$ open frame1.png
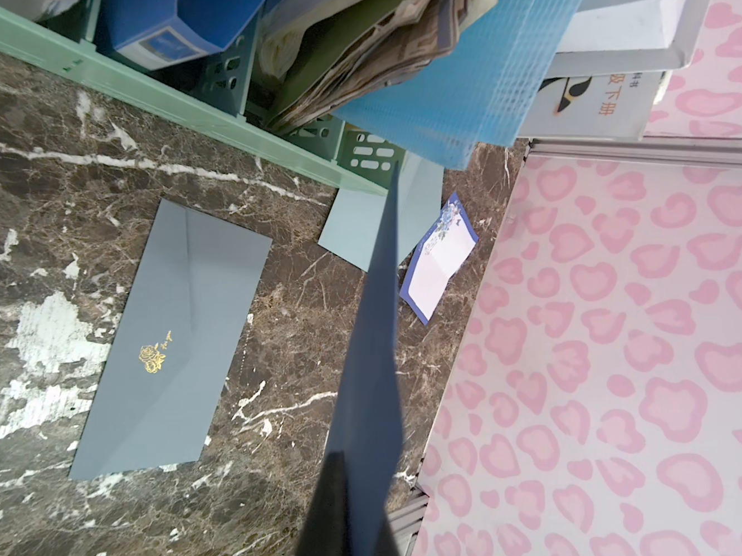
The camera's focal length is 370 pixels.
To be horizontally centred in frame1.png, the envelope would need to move right.
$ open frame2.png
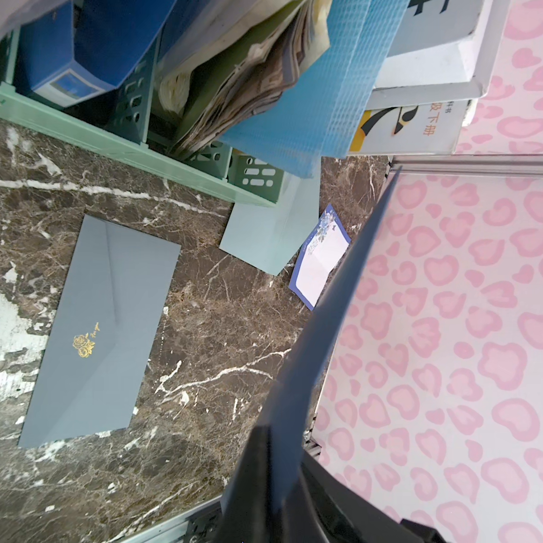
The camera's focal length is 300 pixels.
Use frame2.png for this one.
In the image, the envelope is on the left.
